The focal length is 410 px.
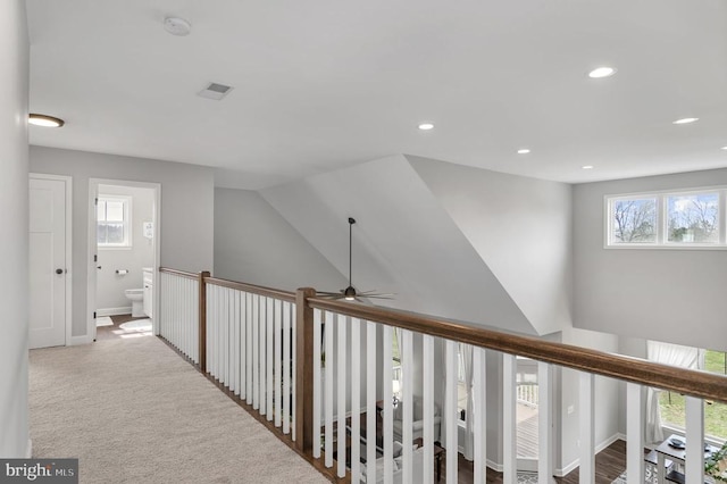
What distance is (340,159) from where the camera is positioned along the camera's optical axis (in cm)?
518

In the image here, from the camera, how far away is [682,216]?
6145 millimetres

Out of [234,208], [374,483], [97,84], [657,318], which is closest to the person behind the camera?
[374,483]

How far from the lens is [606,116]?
3400 millimetres

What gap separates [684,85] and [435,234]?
11.1 ft

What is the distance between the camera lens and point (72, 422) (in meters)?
2.63

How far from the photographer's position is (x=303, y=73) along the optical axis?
2.65 metres

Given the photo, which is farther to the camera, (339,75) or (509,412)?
(339,75)

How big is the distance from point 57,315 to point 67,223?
107cm

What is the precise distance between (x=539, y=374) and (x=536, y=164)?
4.68m

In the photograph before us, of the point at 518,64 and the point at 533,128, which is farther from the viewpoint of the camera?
the point at 533,128

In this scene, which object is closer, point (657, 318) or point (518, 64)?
point (518, 64)

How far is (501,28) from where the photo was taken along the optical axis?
2078 millimetres

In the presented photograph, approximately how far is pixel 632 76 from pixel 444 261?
394 centimetres

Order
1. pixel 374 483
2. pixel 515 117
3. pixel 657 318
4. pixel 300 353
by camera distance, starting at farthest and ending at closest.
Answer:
pixel 657 318 > pixel 515 117 > pixel 300 353 > pixel 374 483

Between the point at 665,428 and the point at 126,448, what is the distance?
30.6 feet

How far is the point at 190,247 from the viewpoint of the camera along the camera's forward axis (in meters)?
5.54

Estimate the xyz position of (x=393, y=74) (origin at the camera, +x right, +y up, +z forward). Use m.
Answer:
(0.20, 1.09, 2.65)

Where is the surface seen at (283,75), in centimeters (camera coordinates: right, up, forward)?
(-53, 110, 269)

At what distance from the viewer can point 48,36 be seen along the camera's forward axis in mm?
2213

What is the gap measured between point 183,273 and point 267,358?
2.12m

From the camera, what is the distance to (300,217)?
310 inches

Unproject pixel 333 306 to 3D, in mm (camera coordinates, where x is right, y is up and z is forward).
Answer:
(-155, -331, 2098)
